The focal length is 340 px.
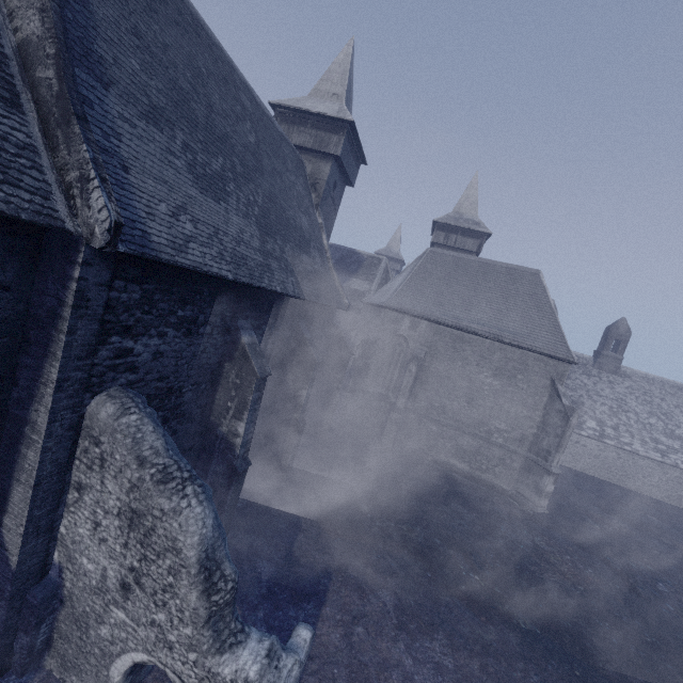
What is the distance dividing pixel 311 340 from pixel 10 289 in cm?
918

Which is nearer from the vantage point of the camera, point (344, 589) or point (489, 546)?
point (344, 589)

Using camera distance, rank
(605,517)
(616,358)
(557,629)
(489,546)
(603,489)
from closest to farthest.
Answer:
(557,629)
(489,546)
(605,517)
(603,489)
(616,358)

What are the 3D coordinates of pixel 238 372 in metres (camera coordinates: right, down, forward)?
(-2.60, 0.79, 8.61)

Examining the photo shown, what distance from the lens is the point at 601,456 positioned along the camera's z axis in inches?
1038

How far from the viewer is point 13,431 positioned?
4891mm

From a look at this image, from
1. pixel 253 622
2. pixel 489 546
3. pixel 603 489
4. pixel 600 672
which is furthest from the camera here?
pixel 603 489

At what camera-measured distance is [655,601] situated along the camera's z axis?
41.4ft

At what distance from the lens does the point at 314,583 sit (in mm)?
8859

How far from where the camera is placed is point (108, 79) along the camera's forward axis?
5430 millimetres

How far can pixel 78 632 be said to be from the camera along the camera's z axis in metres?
5.43

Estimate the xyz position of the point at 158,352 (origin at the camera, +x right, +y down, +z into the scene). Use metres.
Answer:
(-3.41, 0.21, 6.37)

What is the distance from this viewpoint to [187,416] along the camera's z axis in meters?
7.89

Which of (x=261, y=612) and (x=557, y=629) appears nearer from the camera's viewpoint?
(x=261, y=612)

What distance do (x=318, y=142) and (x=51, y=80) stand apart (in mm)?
13742

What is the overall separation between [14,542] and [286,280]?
7766 millimetres

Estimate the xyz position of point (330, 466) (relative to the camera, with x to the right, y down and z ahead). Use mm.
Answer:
(-502, 5614, 15289)

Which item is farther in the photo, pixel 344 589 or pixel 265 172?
pixel 265 172

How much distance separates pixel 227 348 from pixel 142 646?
5613 mm

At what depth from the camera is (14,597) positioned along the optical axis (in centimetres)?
512

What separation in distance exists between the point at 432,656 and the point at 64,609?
7544 mm

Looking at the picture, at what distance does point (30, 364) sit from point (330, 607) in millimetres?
8168

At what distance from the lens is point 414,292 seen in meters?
20.7
